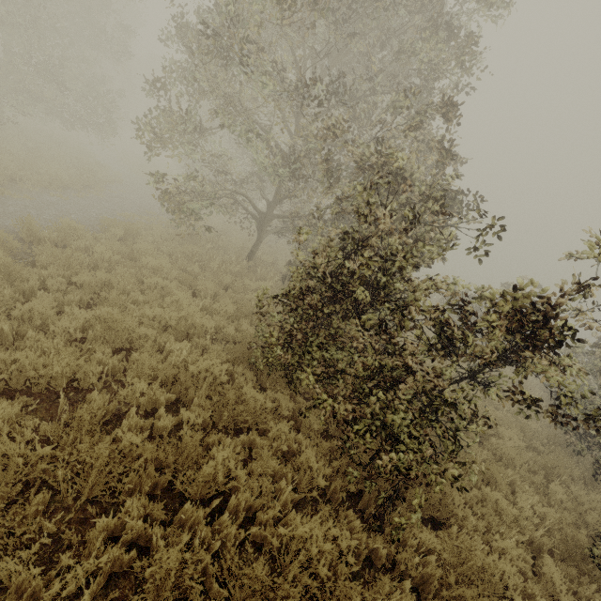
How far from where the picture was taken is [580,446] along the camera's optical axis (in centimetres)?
768

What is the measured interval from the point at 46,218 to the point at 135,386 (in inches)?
309

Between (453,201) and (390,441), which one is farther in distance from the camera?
(453,201)

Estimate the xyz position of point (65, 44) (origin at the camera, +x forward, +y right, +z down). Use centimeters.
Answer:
(1509, -1182, -1285)

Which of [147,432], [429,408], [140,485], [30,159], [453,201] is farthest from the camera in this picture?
[30,159]

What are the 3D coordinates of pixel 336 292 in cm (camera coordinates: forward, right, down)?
(402, 48, -11)

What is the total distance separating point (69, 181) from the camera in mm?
13531

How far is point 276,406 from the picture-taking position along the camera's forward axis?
537 cm

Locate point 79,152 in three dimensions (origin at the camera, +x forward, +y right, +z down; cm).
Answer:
(1931, -1421, -951)

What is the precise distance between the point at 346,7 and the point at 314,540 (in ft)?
32.3

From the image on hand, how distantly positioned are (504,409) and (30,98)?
25.4 meters

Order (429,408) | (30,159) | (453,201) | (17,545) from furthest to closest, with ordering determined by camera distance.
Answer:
(30,159) → (453,201) → (429,408) → (17,545)

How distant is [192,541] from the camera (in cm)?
318

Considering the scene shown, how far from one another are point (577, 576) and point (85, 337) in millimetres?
8896

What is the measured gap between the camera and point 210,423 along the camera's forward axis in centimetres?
459

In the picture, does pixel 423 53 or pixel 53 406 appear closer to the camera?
pixel 53 406

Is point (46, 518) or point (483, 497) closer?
point (46, 518)

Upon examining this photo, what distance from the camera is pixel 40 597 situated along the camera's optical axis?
243 cm

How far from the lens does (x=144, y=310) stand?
6168mm

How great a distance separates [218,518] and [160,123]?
10.9 metres

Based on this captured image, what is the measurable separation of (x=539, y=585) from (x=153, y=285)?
29.6ft

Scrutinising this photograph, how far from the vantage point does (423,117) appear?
611cm
